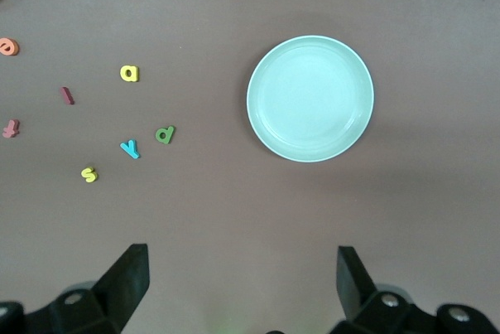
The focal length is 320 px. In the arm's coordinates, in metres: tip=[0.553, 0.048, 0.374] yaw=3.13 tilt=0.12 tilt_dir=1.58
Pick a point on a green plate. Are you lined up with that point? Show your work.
Green plate: at (310, 99)
Where the gripper would land: (257, 122)
Gap right in the image: about 0.087 m
Gap up in the image: about 0.032 m
Image right, in the arm's axes = (cos(yaw), sin(yaw)) = (cos(3.13), sin(3.13)) = (-1.000, 0.012)
Image up, in the arm's axes = (-sin(yaw), cos(yaw)) = (-0.012, -1.000)
Move = gap right * image right + gap up * image up = 0.087 * (-1.000, 0.012) + 0.032 * (-0.012, -1.000) = (-0.087, -0.031) m
Goal = tip + move = (0.553, 0.048) + (-0.087, -0.031) = (0.466, 0.017) m
Distance to move = sqrt((-0.087)^2 + (-0.031)^2) = 0.092 m
Lined up (within 0.02 m)? 0.092 >= 0.02, so no
